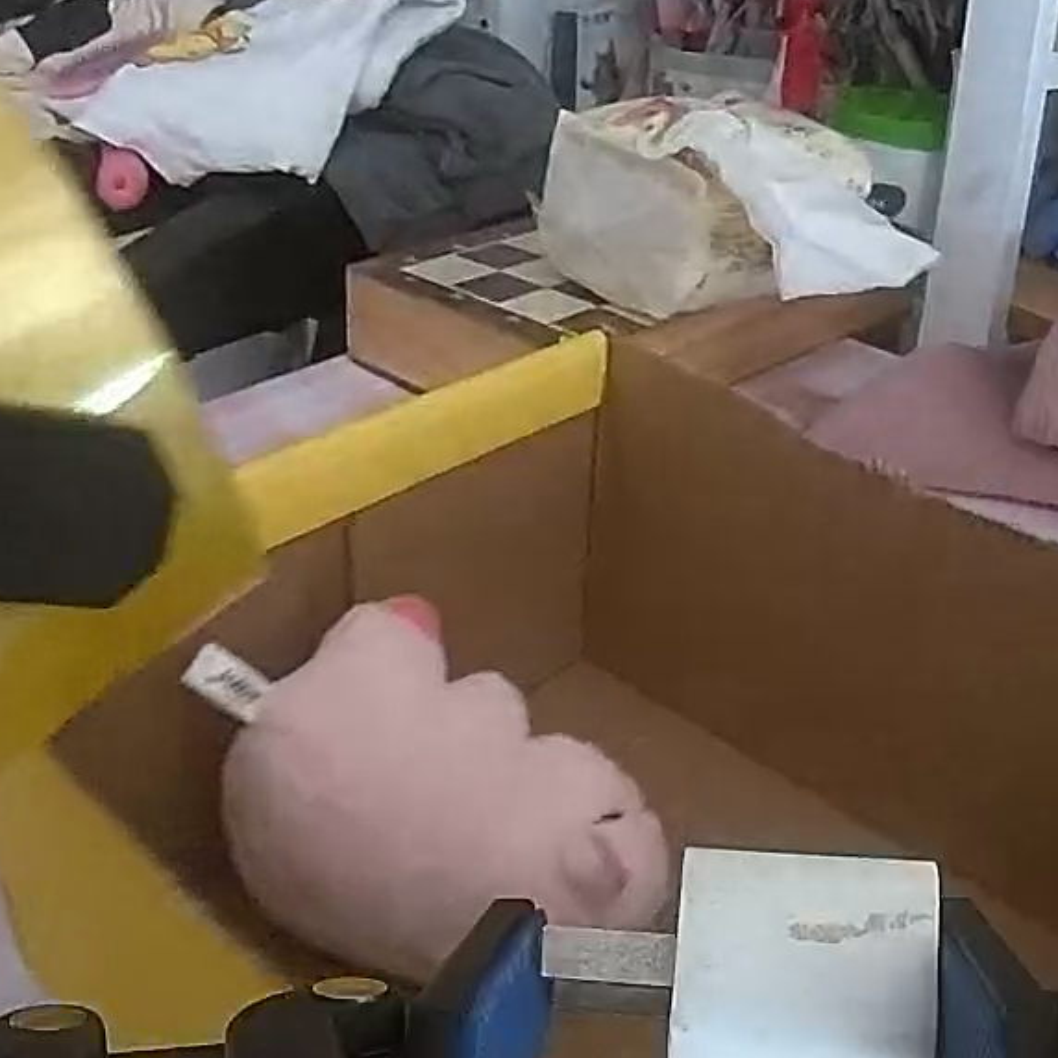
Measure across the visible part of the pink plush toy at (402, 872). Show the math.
Actual size ≈ 7.5 cm
Edges: (331, 957), (530, 721)
Size in pixels = √((530 − 331)² + (957 − 721)²) = 309 px
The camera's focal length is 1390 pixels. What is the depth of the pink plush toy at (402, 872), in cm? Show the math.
Depth = focal length × actual size ÷ size in pixels = 1390 × 7.5 ÷ 309 = 33.7 cm
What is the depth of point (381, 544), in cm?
35.5
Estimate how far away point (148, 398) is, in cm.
13.3
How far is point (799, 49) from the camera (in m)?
0.702
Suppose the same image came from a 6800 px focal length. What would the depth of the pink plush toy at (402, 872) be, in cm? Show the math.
Depth = focal length × actual size ÷ size in pixels = 6800 × 7.5 ÷ 309 = 165.0 cm
